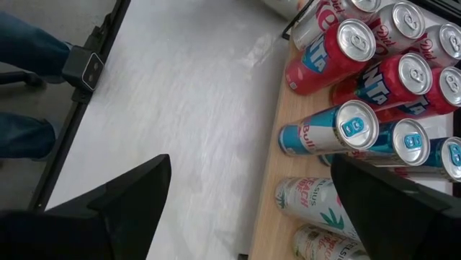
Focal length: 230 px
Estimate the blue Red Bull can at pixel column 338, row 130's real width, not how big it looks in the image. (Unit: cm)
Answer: 4.7 centimeters.
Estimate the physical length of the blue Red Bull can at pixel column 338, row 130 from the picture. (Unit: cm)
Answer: 13.0 centimeters.
